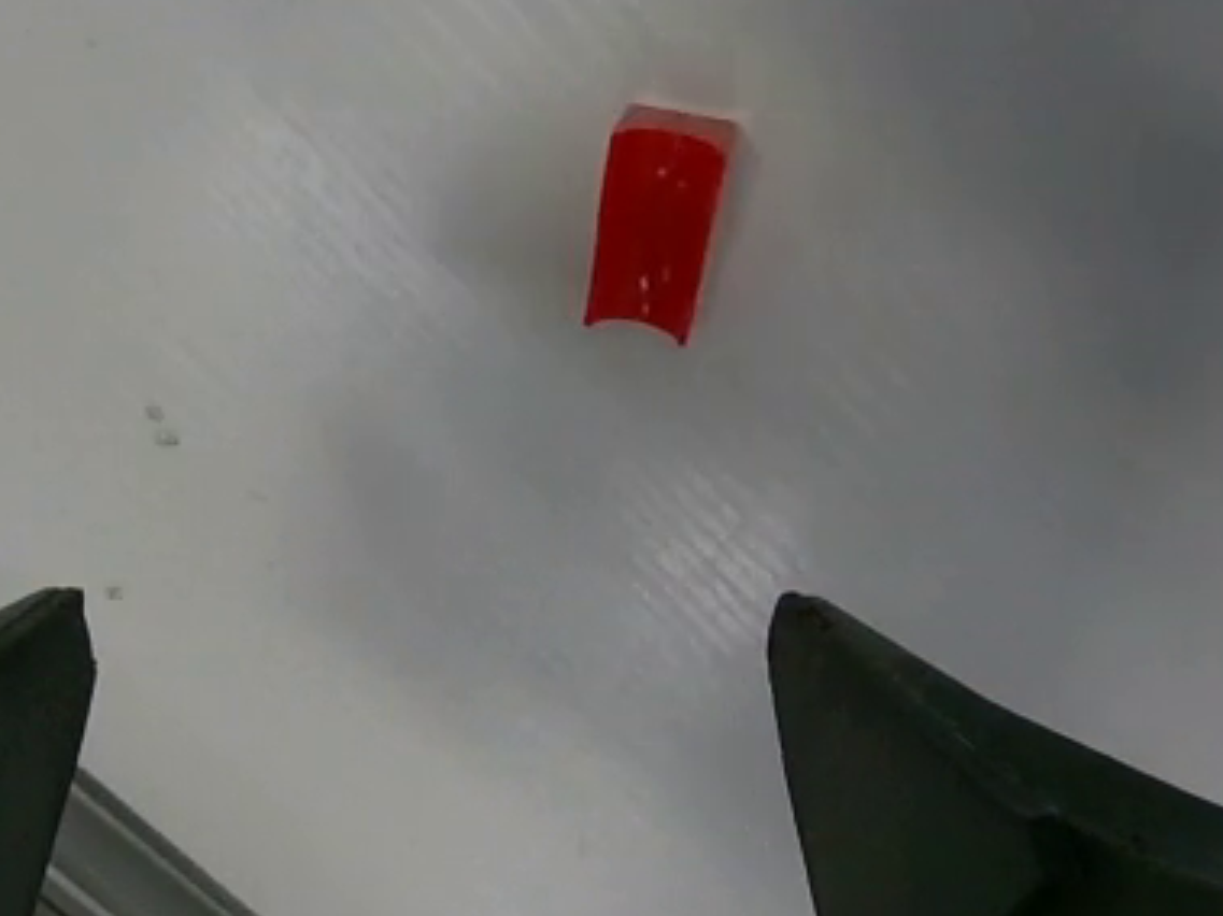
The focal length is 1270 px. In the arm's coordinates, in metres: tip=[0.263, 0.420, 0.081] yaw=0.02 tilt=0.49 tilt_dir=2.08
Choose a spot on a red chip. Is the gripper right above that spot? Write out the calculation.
Red chip: pixel (672, 156)
Where the gripper would land: (540, 411)
Error right in the picture: about 0.020 m
Error up in the picture: about 0.045 m
Picture right, in the arm's axes = (cos(yaw), sin(yaw)) = (cos(0.02), sin(0.02)) = (1.000, 0.020)
Picture up, in the arm's axes = (-sin(yaw), cos(yaw)) = (-0.020, 1.000)
Move = error right * picture right + error up * picture up = 0.020 * (1.000, 0.020) + 0.045 * (-0.020, 1.000) = (0.019, 0.045) m
New position = tip + move = (0.263, 0.420) + (0.019, 0.045) = (0.282, 0.465) m
Length of the move = sqrt(0.019^2 + 0.045^2) = 0.049 m
Lined up (within 0.02 m)? 0.049 >= 0.02, so no
